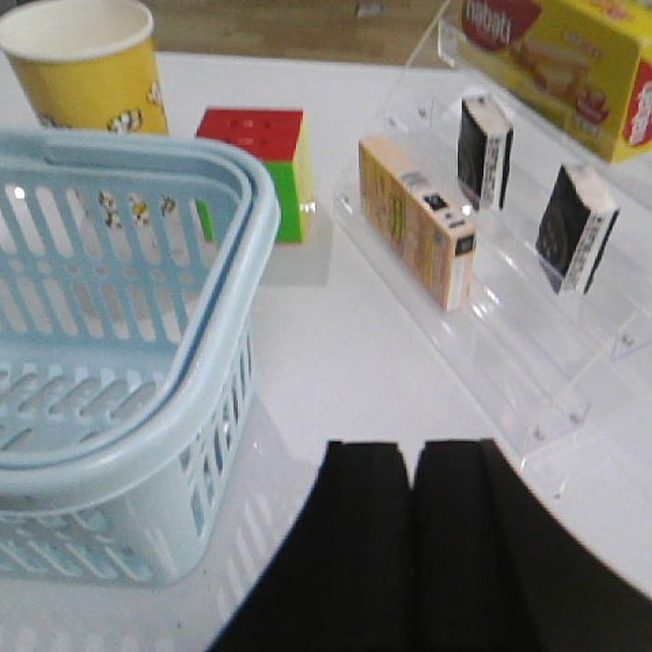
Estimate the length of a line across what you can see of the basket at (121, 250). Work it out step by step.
Real size ≈ 24.8 cm
Edges: (107, 581), (125, 137)
Size in pixels = √((125 - 107)² + (581 - 137)²) = 444 px
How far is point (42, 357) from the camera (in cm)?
50.2
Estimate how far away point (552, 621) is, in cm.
6.9
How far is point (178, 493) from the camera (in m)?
0.324
